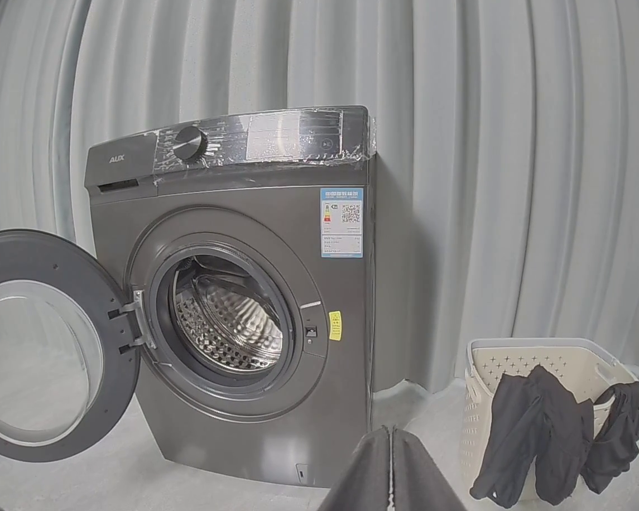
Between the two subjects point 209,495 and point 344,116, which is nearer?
point 344,116

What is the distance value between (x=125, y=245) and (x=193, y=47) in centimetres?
78.9

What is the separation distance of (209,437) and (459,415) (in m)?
0.771

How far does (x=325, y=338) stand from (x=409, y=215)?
53.8 cm

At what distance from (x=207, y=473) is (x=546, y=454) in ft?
2.764

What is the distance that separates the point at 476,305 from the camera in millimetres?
896

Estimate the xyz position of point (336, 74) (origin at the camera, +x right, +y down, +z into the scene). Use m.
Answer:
(0.032, -0.573, 0.846)

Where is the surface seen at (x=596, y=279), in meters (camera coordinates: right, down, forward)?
(0.962, 0.069, 0.724)

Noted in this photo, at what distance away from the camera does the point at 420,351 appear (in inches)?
37.53

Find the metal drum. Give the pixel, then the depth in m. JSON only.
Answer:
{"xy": [221, 324], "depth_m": 0.736}

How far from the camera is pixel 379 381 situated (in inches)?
37.88

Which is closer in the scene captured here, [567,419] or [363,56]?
[567,419]

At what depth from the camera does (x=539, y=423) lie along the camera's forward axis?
360 mm

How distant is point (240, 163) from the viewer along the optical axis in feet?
1.533

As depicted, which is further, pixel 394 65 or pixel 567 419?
pixel 394 65

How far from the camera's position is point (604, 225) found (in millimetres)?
688

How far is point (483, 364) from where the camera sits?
64.3 centimetres

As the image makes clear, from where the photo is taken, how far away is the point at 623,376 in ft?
1.282
